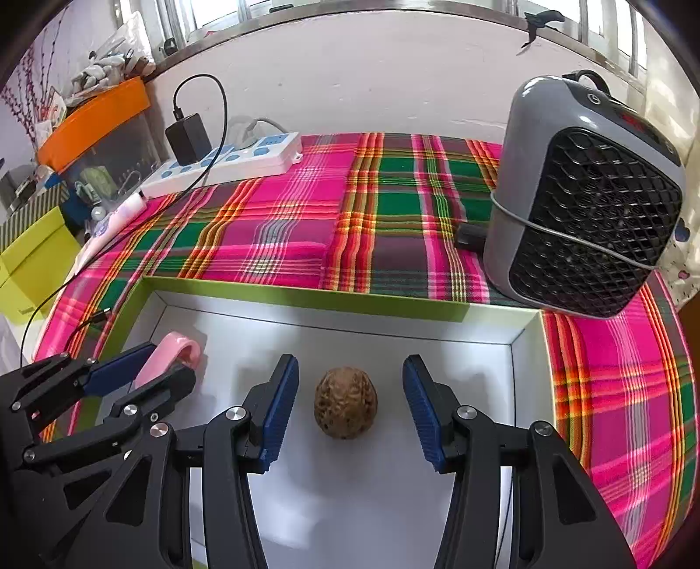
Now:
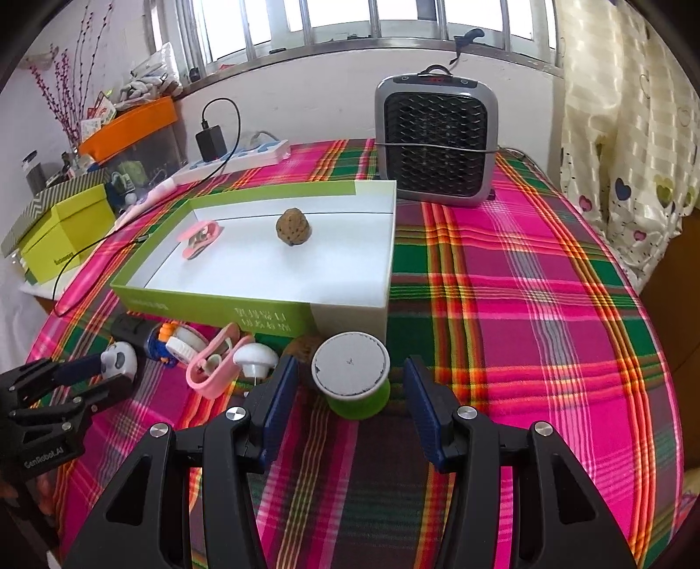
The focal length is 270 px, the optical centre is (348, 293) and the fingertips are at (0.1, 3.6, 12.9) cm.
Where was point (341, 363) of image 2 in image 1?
out of view
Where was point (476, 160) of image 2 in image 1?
[638, 275]
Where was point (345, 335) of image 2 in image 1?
out of view
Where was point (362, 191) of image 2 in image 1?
[474, 320]
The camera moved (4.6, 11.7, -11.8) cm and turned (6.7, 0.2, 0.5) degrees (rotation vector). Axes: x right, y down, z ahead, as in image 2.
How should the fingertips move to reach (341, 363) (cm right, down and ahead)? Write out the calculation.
Same point in image 1: out of view, so can't triangulate
Depth by eye ≈ 11.2 cm
Right of the camera = (x - centre x) · depth / focal length = (341 - 348) · 11.2 / 270 = -0.3 cm
Down from the camera = (y - centre y) · depth / focal length = (363 - 293) · 11.2 / 270 = 2.9 cm
From the fingertips = (right, down, depth) - fingertips = (-0.3, 2.9, 11.2) - (0.1, 3.6, 12.9) = (-0.4, -0.7, -1.7) cm
If I closed now, would that point be between the fingertips? maybe
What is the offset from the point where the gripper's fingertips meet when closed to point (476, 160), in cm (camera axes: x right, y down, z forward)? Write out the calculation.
Same point in image 1: (638, 275)
Lens distortion: too large to triangulate
Depth by eye ≈ 19.9 cm
Right of the camera ≈ 11.4 cm
Down from the camera ≈ -11.8 cm
From the fingertips = (right, down, depth) - fingertips = (11.4, -11.8, 19.9) - (0.1, 3.6, 12.9) = (11.3, -15.4, 7.0) cm
If I closed now, would that point be between the fingertips? no
